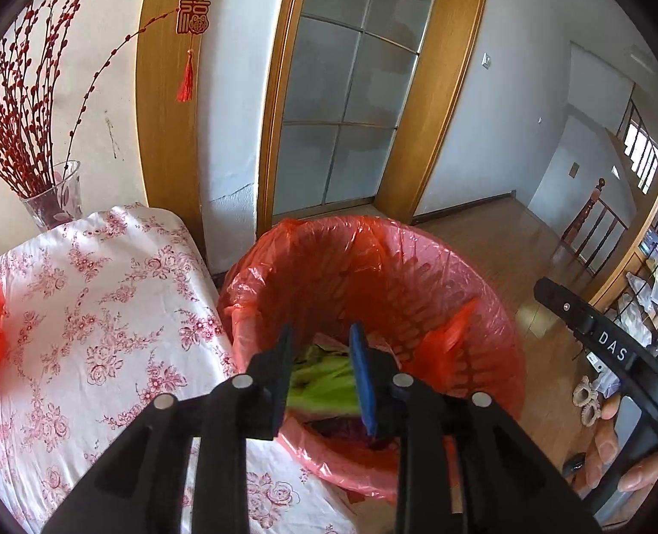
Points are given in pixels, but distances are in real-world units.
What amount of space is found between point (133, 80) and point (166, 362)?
65.1 cm

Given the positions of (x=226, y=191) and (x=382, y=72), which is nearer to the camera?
(x=226, y=191)

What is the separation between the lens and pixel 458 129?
1.278 meters

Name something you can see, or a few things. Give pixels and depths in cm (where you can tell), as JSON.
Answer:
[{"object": "floral tablecloth", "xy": [109, 310], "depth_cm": 16.5}, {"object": "green bag", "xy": [319, 380]}, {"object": "red-lined trash bin", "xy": [366, 227], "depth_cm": 30.0}]

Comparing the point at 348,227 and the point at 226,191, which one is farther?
the point at 226,191

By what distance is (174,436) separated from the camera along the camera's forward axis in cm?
5.3

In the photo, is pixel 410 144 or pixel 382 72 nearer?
pixel 382 72

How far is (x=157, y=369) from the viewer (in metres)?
0.148

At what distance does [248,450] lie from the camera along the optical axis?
12.8 cm

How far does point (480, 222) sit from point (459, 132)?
104.4 centimetres

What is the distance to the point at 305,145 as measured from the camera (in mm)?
1177

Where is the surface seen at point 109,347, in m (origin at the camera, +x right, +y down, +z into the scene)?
(-0.170, 0.063, 0.144)

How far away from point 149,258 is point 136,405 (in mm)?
144

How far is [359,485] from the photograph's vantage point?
113mm

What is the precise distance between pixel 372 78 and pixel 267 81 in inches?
30.56

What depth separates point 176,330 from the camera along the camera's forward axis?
0.174m

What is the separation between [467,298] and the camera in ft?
0.961

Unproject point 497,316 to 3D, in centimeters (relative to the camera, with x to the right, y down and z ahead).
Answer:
(19.0, 5.6, 24.9)
